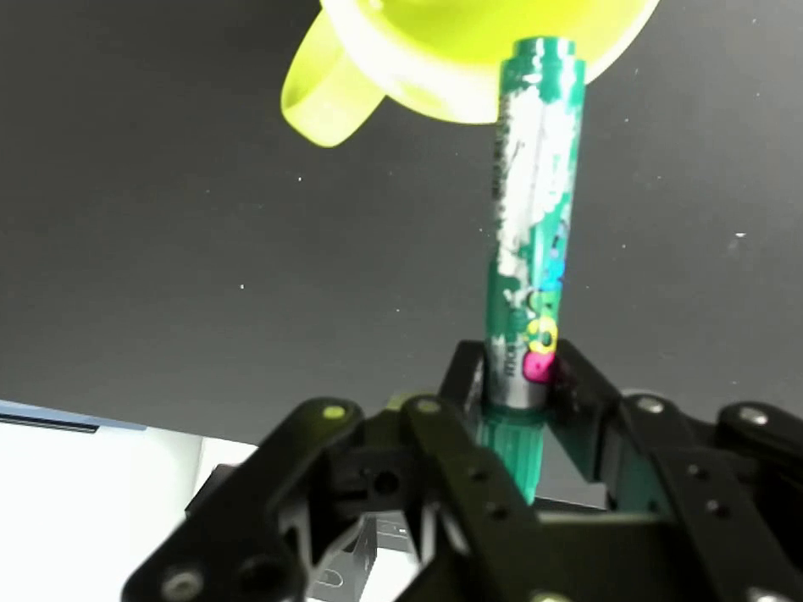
**Question:** In the camera's view, which way would the green marker located at column 541, row 87 need to slide to line up with the mug located at column 418, row 52: left or right?
[A] right
[B] left
**Answer:** B

**Question:** If the green marker located at column 541, row 87 drifted to the left in the image and the mug located at column 418, row 52 didn't move, would the two get closer horizontally?
[A] no
[B] yes
**Answer:** B

